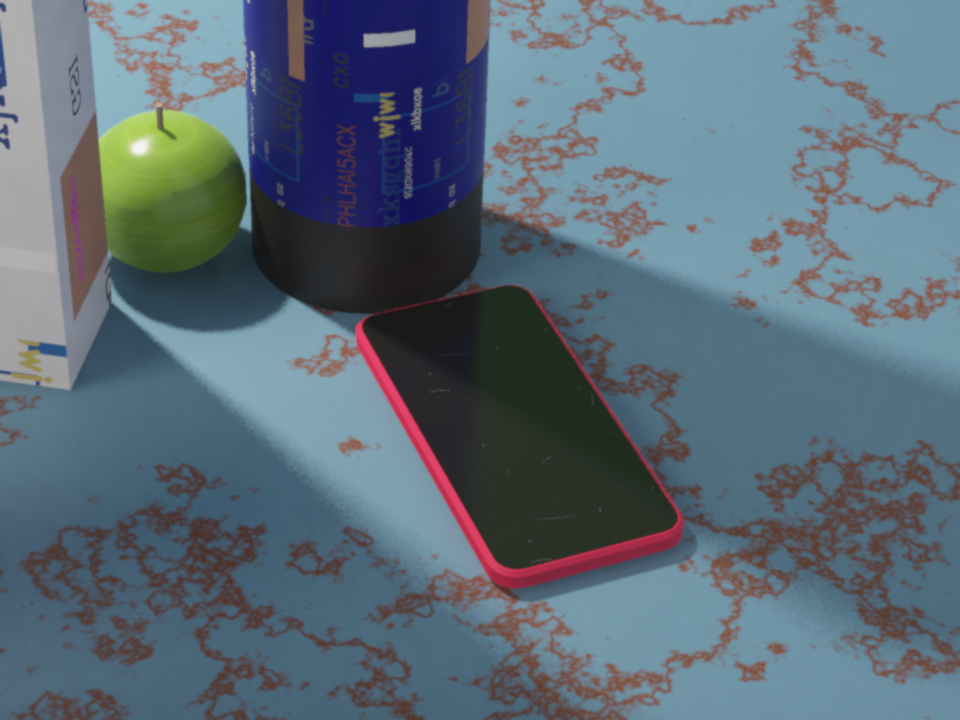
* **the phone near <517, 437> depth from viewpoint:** 33 inches.
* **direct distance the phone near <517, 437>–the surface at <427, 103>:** 5 inches.
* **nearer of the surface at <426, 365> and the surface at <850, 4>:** The surface at <426, 365>.
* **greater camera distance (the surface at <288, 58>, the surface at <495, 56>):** The surface at <495, 56>.
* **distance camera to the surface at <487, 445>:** 33 inches.
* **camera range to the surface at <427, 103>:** 33 inches.
